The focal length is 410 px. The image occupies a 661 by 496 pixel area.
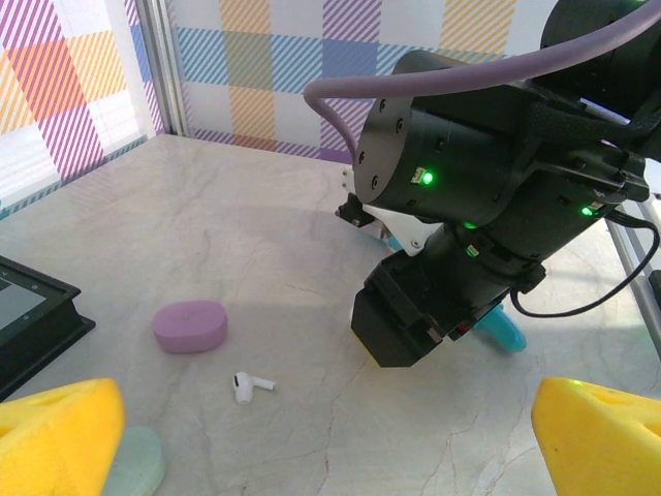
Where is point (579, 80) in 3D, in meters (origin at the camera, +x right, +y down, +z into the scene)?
(0.113, -0.075, 0.178)

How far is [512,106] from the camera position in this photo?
163mm

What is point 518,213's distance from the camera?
0.196 metres

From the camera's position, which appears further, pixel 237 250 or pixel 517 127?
pixel 237 250

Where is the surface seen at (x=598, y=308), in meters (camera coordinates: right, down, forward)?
(0.263, 0.057, 0.385)

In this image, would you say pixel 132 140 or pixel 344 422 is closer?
pixel 344 422

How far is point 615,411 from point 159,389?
0.303 meters

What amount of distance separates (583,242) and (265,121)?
53.4 cm

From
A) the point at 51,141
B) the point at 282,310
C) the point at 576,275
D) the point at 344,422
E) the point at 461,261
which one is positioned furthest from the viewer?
the point at 51,141

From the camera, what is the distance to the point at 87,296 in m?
0.386

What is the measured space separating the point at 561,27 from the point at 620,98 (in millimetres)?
47

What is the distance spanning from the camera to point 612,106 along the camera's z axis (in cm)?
16.9

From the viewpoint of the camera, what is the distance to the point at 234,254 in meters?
0.442

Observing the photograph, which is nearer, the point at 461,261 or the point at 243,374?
the point at 461,261

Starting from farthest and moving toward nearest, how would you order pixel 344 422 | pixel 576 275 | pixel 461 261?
pixel 576 275, pixel 344 422, pixel 461 261

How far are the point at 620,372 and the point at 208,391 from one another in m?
0.329

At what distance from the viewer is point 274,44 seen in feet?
2.136

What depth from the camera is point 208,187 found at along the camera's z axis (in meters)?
0.563

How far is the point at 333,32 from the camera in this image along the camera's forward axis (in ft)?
2.005

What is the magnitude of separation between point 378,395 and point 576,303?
0.229 meters

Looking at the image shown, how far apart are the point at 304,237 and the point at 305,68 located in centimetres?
33.3

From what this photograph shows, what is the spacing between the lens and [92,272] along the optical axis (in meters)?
0.413

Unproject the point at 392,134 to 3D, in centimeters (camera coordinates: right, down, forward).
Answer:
(2.9, -4.8, 17.0)
